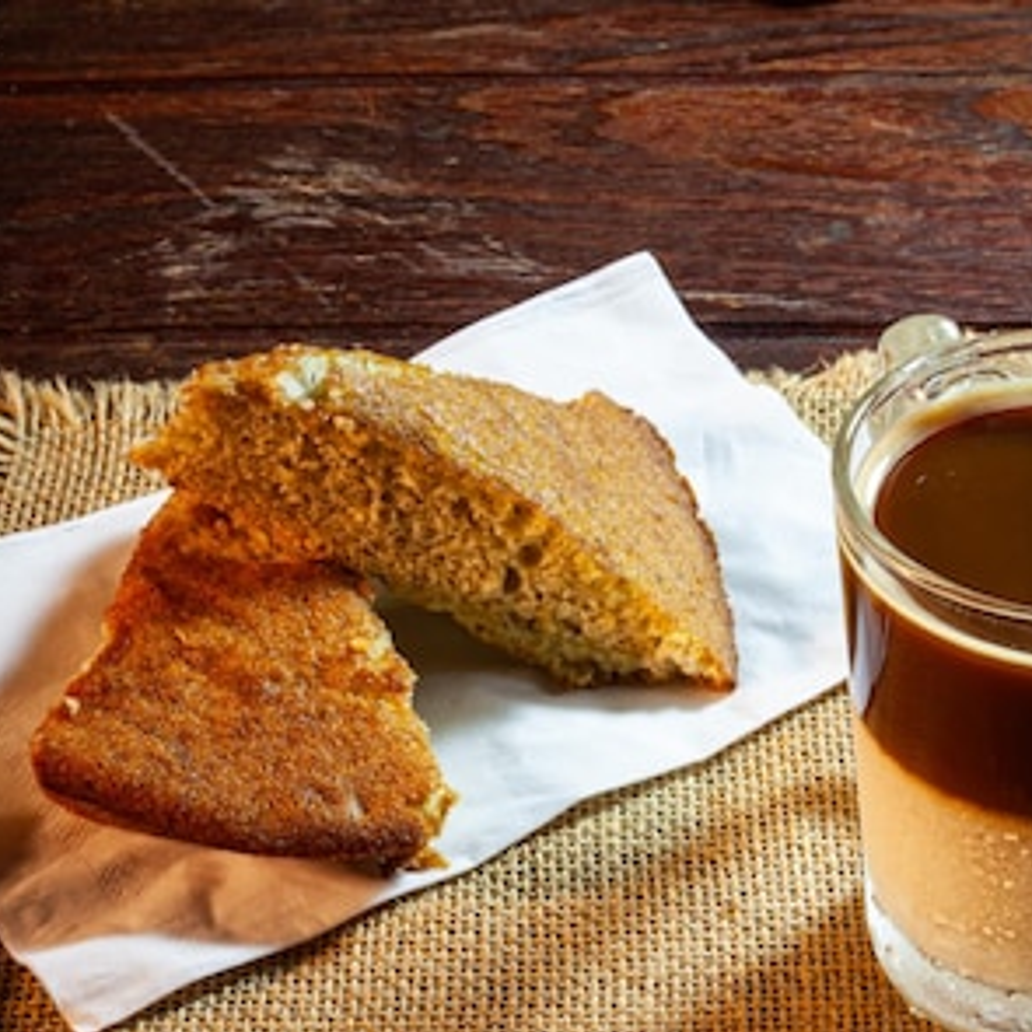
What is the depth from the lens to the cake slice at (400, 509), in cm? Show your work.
Opposite edges: (180, 387), (737, 652)
Real size across the line of sight ≈ 11.2 cm
Apparent size = √((737 - 180)² + (652 - 387)²) = 617 px
Focal length ≈ 2490 px
Distance from the camera = focal length · real size / apparent size = 2490 · 11.2 / 617 = 45.2 cm
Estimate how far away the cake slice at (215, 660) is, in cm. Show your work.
Opposite edges: (67, 686), (442, 862)
Real size across the line of sight ≈ 7.2 cm
Apparent size = √((442 - 67)² + (862 - 686)²) = 414 px
Distance from the camera = focal length · real size / apparent size = 2490 · 7.2 / 414 = 43.3 cm
